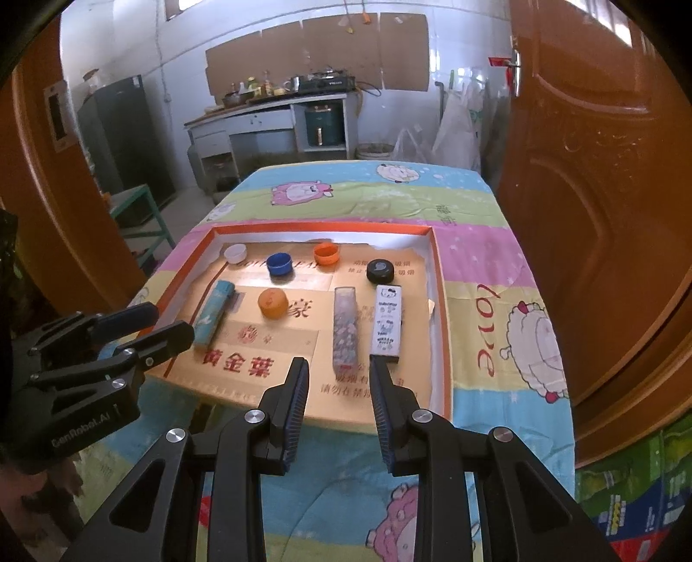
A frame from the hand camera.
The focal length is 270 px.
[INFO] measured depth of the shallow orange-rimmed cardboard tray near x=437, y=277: 252 mm
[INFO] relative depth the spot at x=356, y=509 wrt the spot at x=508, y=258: -159 mm
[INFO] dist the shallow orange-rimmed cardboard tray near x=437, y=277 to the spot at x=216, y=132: 1924 mm
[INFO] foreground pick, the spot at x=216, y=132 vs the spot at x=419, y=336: The spot at x=419, y=336
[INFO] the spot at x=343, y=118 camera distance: 1423 mm
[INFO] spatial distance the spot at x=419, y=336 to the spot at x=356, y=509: 155 mm
